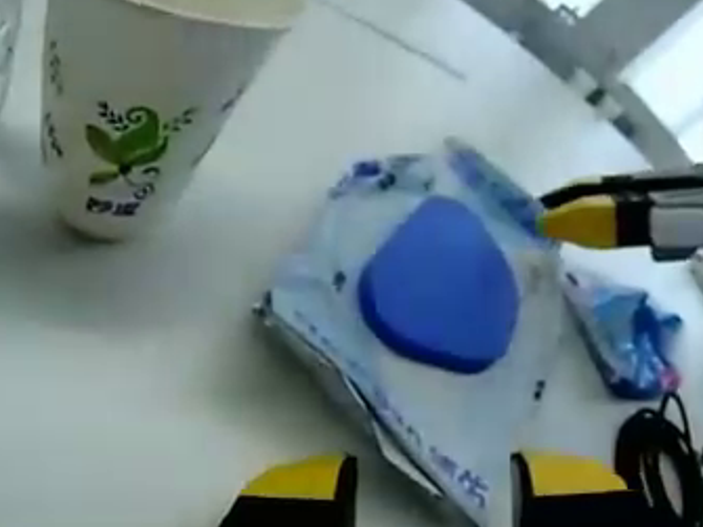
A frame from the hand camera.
Query: How far away does the spot at pixel <464, 45> sit from the point where this was shot (centimeters)? Reply in plain English.
Result: Approximately 58.1 centimeters.
Query: Which of the paper cup at <150, 76> and the spot at pixel <177, 265> is at the greater distance from the camera? Reply in plain English.
Result: The spot at pixel <177, 265> lies farther out.
Query: 30 centimeters: is the spot at pixel <456, 397> farther than that from the camera? Write 1 for yes and 0 for no.
Result: 0
Query: Measure how far the paper cup at <150, 76> and the spot at pixel <177, 265> are from each other. Report lengths in centimeters. Reply in plain English.
Result: They're about 7.0 centimeters apart.
Query: The spot at pixel <620, 259>: less than 20 centimeters from camera? Write 1 for yes and 0 for no.
Result: 0
